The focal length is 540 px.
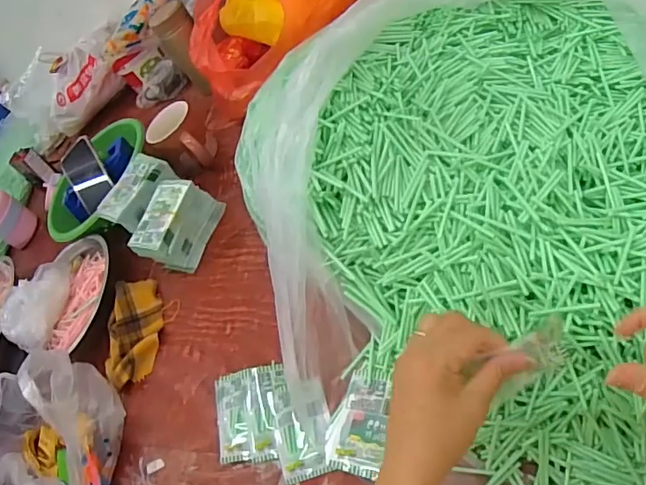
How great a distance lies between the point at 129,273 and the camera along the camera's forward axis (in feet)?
2.79

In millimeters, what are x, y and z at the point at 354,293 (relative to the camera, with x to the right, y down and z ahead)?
(31, 49, 522)

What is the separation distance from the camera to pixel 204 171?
0.86 metres

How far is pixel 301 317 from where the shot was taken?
518 mm

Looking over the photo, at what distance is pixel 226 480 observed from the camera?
569mm

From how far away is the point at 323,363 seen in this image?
54.5 centimetres

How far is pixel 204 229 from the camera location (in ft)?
2.54

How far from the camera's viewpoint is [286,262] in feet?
1.70

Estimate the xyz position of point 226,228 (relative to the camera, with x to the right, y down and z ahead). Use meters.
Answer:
(-0.144, -0.025, 0.799)

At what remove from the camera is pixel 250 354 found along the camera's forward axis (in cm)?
63.3

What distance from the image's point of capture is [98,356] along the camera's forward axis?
78.7 cm
